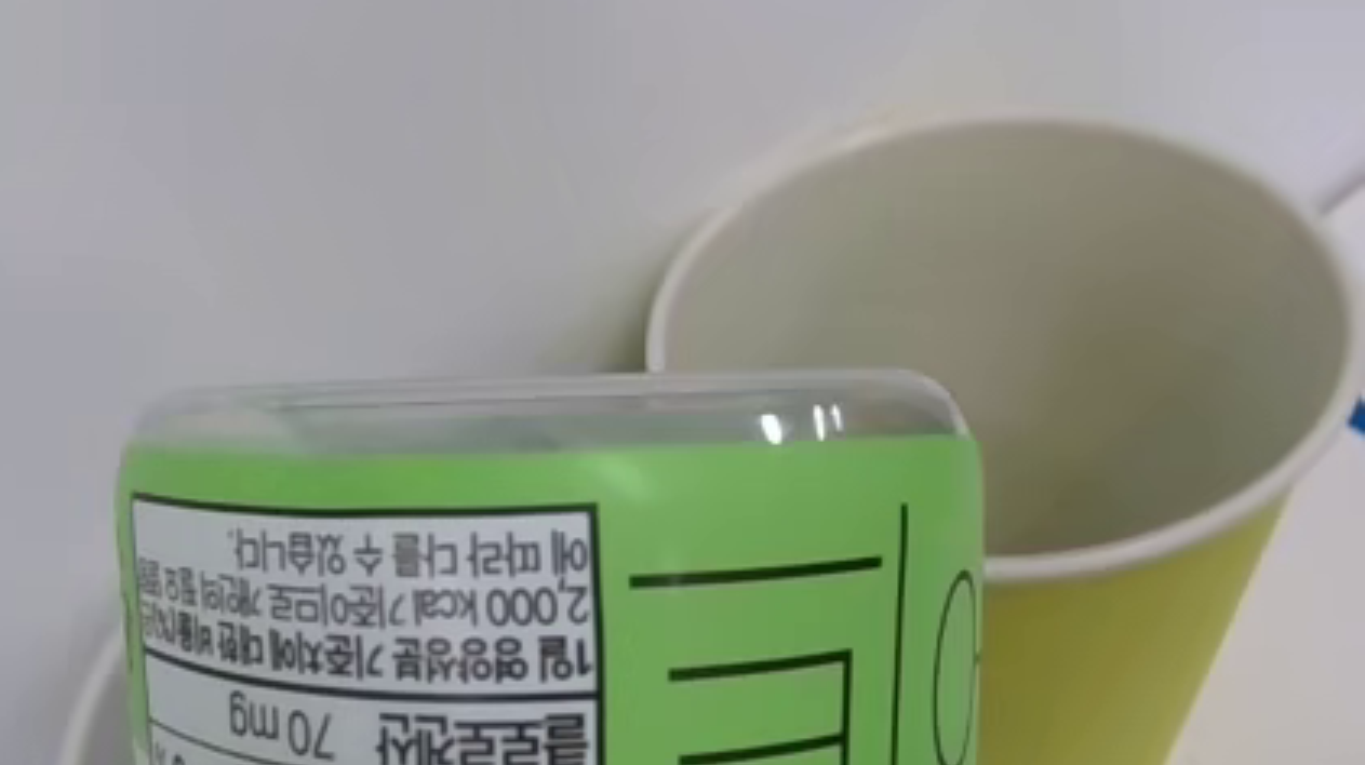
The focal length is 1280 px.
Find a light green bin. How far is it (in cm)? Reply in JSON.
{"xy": [1074, 455], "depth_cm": 48.4}
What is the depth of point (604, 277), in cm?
43.3
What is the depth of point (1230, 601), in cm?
37.1
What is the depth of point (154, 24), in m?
0.31
